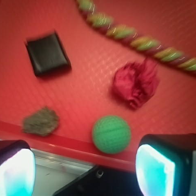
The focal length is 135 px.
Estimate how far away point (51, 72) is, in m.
0.15
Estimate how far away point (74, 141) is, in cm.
16.5
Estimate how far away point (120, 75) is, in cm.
15.0
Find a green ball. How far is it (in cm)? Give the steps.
Pixel: (111, 134)
Opposite edges: (92, 134), (130, 134)
Size in pixels = 130 - 92 = 38 px
True size ~ 4.1 cm
Distance = focal length * true size / size in pixels = 135 * 4.1 / 38 = 14.6 cm
